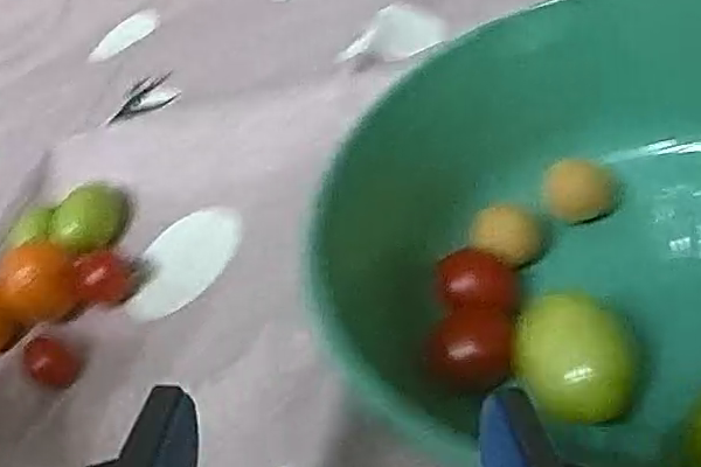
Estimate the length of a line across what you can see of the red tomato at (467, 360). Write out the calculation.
Actual size ≈ 2.8 cm
Edges: (465, 390), (472, 307)
Size in pixels = √((472 − 465)² + (390 − 307)²) = 83 px
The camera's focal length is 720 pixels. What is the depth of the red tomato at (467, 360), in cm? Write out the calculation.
Depth = focal length × actual size / size in pixels = 720 × 2.8 / 83 = 24.3 cm
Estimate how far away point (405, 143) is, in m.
0.261
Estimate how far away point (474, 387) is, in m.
0.235
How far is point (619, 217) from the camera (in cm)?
27.1
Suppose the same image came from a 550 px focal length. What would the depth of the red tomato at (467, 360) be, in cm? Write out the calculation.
Depth = focal length × actual size / size in pixels = 550 × 2.8 / 83 = 18.6 cm
